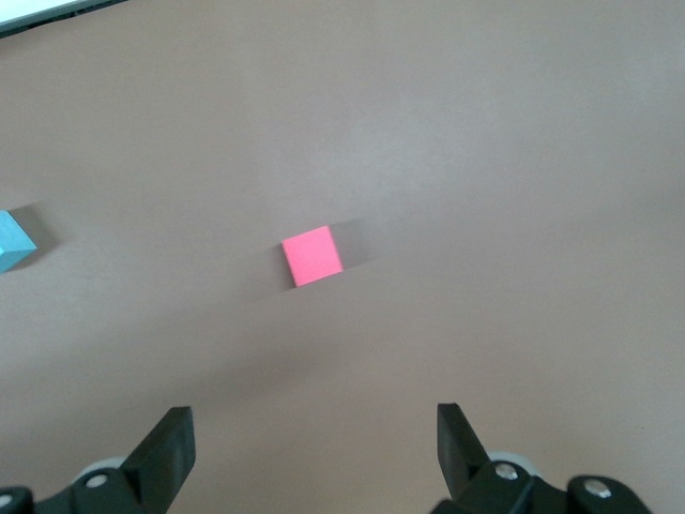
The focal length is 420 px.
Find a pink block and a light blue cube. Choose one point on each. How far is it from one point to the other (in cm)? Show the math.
Pink block: at (313, 256), depth ≈ 50.6 cm
Light blue cube: at (17, 245), depth ≈ 51.0 cm
Offset in the image plane ≈ 36.8 cm
Depth offset = 51.0 − 50.6 = 0.4 cm
Straight-line distance = √(offset in the image plane² + depth offset²) = √(36.8² + 0.4²) = 36.8 cm
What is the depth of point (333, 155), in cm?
55.4
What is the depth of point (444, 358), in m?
0.587
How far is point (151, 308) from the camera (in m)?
0.561
